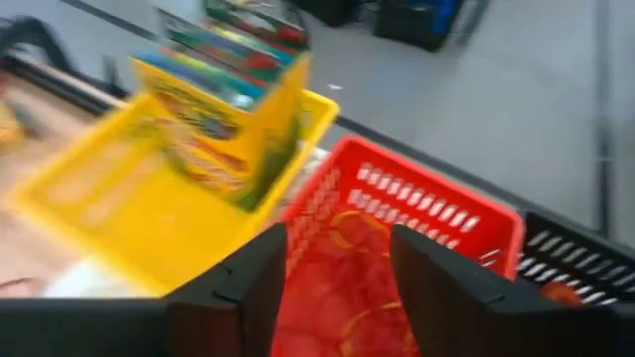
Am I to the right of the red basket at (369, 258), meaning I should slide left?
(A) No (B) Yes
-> (A) No
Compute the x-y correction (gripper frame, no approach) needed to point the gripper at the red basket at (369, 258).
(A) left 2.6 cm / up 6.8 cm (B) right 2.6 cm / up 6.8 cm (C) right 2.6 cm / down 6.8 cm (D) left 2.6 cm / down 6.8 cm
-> (C) right 2.6 cm / down 6.8 cm
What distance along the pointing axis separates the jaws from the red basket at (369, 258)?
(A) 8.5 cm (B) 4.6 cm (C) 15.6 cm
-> (A) 8.5 cm
